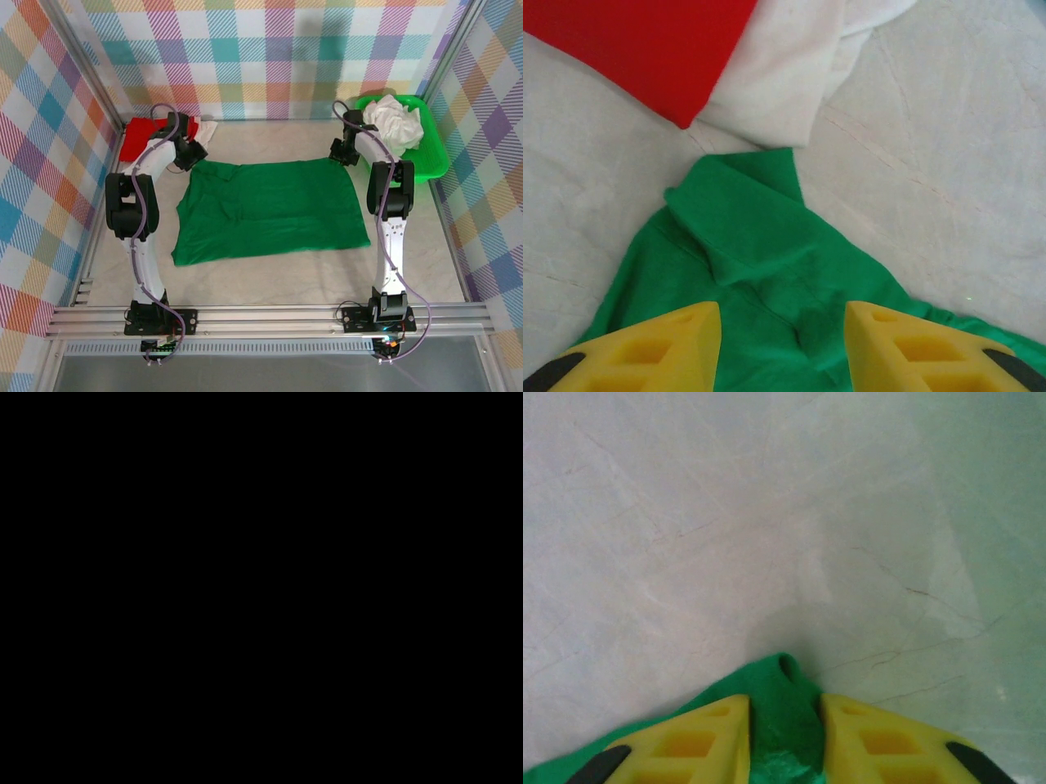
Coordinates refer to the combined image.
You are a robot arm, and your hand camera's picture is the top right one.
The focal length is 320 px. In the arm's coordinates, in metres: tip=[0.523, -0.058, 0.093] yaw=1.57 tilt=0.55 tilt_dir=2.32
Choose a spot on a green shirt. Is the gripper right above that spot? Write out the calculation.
Green shirt: pixel (769, 270)
Where the gripper would land: (731, 267)
Error right in the image ~ 0.019 m
Error up in the image ~ -0.004 m
Image right, in the arm's axes = (cos(yaw), sin(yaw)) = (cos(1.57), sin(1.57)) = (0.001, 1.000)
Image up, in the arm's axes = (-sin(yaw), cos(yaw)) = (-1.000, 0.001)
Move = error right * image right + error up * image up = 0.019 * (0.001, 1.000) + (-0.004) * (-1.000, 0.001) = (0.004, 0.019) m
New position = tip + move = (0.523, -0.058) + (0.004, 0.019) = (0.527, -0.039) m
Length of the move = sqrt(0.004**2 + 0.019**2) = 0.019 m
Lined up (within 0.02 m)? 0.019 < 0.02, so yes
